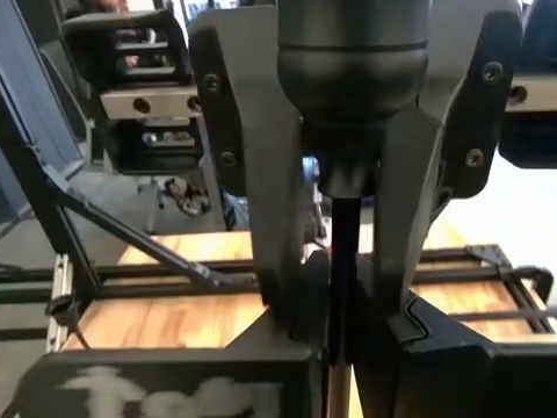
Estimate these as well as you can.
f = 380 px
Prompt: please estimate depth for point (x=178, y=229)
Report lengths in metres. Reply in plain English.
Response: From the viewpoint of this photo, point (x=178, y=229) is 2.4 meters away.

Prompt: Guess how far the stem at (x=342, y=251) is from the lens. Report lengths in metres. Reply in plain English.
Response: As far as I can tell, the stem at (x=342, y=251) is 0.1 meters from the camera.

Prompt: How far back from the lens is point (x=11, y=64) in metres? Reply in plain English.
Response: In camera coordinates, point (x=11, y=64) has a depth of 3.1 meters.

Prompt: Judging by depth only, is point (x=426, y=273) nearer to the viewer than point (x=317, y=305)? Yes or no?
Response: no

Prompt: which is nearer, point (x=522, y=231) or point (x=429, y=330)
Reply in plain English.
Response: Between point (x=522, y=231) and point (x=429, y=330), the one closer to the camera is point (x=429, y=330).

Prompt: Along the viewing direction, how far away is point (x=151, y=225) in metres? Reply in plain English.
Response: Along the camera's viewing axis, point (x=151, y=225) is 2.4 meters out.

